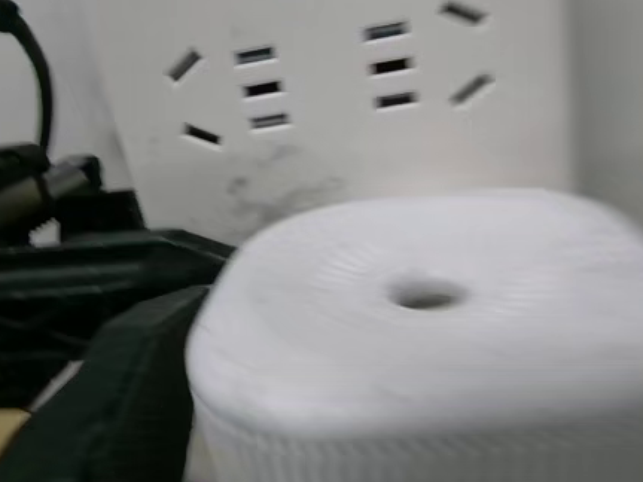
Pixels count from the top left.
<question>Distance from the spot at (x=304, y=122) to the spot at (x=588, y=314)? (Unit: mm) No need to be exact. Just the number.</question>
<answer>68</answer>
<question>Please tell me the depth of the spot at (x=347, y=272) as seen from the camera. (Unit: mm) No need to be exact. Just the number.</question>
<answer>80</answer>
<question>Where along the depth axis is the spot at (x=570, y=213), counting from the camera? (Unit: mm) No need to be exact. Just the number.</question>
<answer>87</answer>
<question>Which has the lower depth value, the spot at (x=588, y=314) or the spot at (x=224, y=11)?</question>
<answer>spot at (x=588, y=314)</answer>
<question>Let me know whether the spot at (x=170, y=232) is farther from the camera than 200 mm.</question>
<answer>no</answer>
